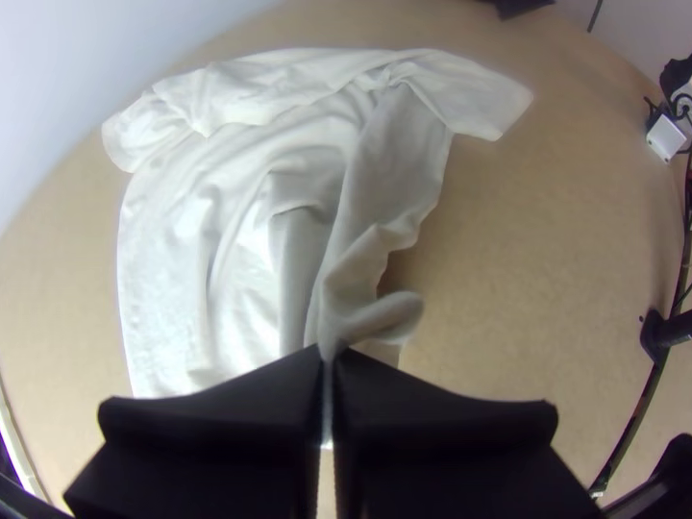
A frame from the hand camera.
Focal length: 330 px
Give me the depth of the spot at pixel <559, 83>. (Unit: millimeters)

368

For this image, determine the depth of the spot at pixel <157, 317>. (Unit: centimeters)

26.1

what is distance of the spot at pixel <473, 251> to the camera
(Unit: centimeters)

27.2

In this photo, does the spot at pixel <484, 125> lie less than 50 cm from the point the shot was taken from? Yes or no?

Yes

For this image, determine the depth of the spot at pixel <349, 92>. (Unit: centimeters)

33.9

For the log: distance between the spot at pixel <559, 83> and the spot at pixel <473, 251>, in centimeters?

34.7

